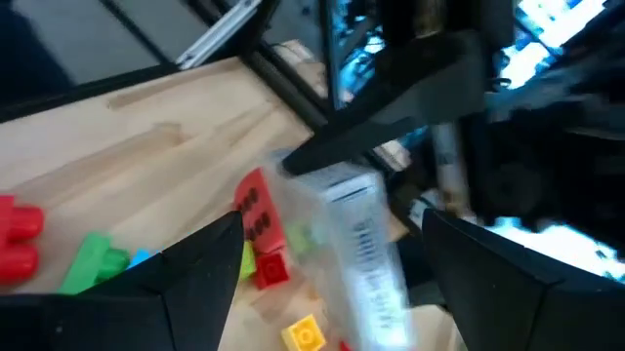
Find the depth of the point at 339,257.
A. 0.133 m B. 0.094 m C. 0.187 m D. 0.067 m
B. 0.094 m
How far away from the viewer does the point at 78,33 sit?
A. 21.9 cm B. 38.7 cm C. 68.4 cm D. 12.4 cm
B. 38.7 cm
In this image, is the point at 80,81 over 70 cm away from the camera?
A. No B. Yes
A. No
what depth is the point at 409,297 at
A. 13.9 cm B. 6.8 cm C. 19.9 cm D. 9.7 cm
A. 13.9 cm
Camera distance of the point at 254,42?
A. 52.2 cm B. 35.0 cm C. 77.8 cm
A. 52.2 cm
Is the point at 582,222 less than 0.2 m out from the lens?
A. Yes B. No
A. Yes
